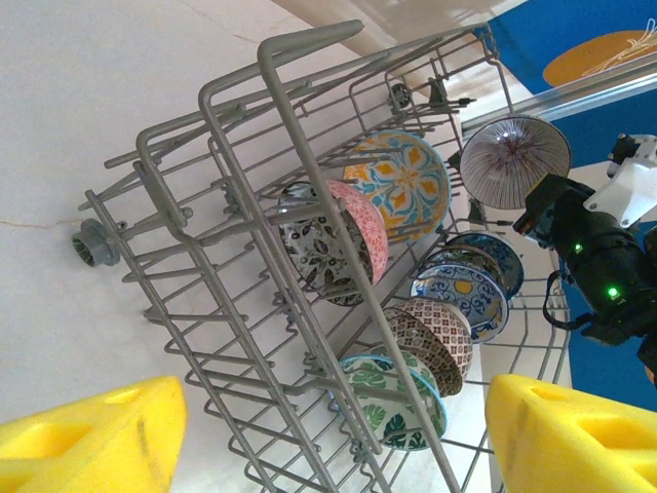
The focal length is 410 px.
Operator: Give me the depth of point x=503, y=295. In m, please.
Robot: 0.480
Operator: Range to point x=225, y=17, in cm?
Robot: 41.2
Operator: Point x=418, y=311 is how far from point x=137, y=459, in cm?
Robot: 37.5
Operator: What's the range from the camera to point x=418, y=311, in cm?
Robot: 42.4
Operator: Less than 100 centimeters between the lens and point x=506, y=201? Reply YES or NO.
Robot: YES.
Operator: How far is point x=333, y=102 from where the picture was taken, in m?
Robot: 0.476
